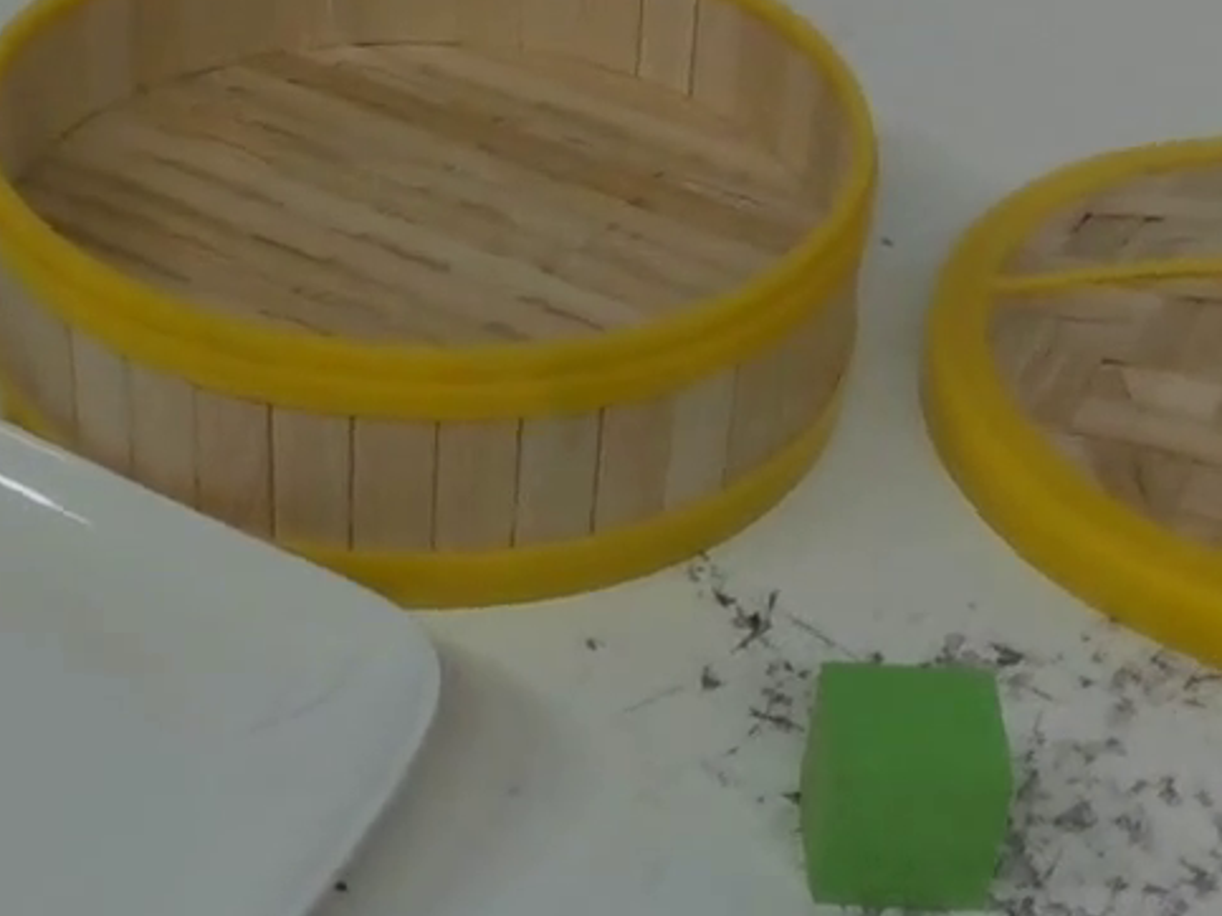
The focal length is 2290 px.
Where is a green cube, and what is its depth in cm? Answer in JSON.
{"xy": [912, 785], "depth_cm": 39.4}
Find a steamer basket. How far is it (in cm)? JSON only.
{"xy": [418, 165], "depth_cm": 53.6}
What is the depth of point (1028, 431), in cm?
48.5
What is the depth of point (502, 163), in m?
0.54
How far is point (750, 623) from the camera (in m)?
0.47
